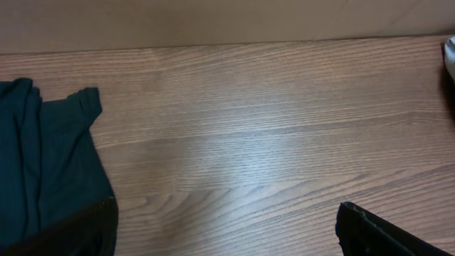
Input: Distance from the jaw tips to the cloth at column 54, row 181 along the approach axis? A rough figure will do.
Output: roughly 8 in
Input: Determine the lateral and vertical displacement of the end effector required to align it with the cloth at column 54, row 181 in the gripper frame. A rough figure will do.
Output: 10 in left, 6 in down
